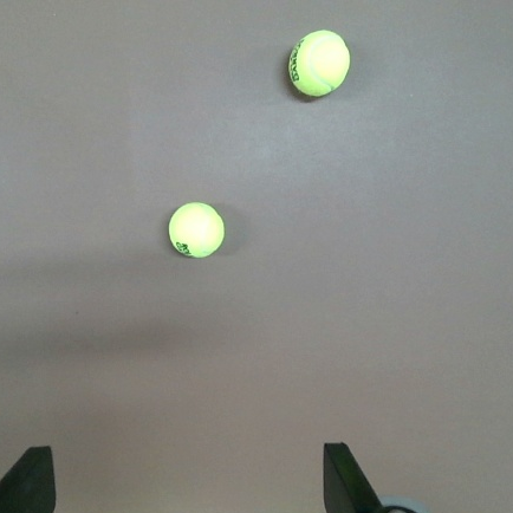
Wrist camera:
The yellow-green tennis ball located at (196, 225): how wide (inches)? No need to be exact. 3 inches, roughly.
